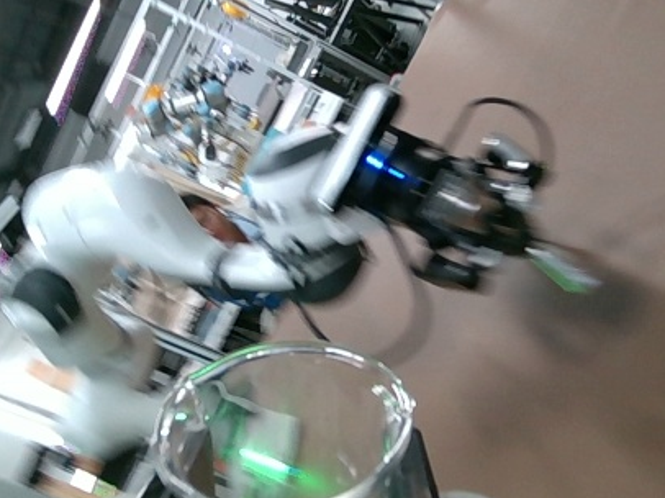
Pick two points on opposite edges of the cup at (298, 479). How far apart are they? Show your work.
Physical size ≈ 4.7 cm
Endpoints: (162, 479), (398, 479)
Apparent size = 398 - 162 = 236 px
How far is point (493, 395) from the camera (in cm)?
65.2
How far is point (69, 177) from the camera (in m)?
0.732
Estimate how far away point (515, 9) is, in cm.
110.9
